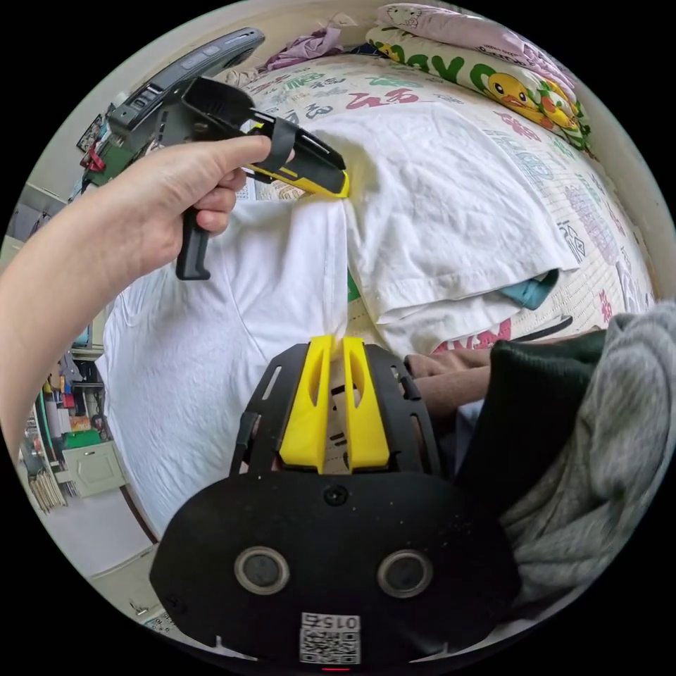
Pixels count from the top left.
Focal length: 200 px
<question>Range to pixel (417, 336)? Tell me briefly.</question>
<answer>Seen from the camera, pixel (417, 336) lies at a depth of 14.9 cm.</answer>
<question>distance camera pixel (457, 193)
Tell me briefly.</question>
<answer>Relative to the camera, pixel (457, 193) sits at a depth of 13.5 cm.</answer>
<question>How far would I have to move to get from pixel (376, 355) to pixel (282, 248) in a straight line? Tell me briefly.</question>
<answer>The distance of pixel (376, 355) from pixel (282, 248) is about 15.2 cm.</answer>
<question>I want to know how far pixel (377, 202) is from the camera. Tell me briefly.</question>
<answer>Pixel (377, 202) appears at a camera distance of 14.9 cm.</answer>
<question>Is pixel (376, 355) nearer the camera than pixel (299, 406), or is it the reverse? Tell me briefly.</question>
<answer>In the comparison between pixel (376, 355) and pixel (299, 406), the closer to the camera is pixel (299, 406).</answer>
